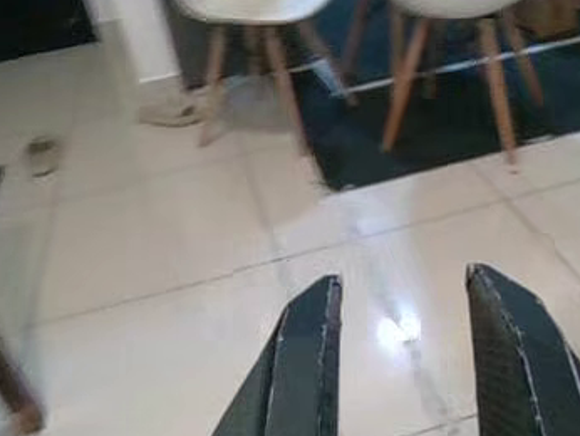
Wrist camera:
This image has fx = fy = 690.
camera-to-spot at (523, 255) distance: 131 centimetres.
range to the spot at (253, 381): 8 centimetres.
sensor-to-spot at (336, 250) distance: 144 centimetres.
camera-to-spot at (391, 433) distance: 104 centimetres.
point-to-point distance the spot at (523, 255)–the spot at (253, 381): 132 centimetres.
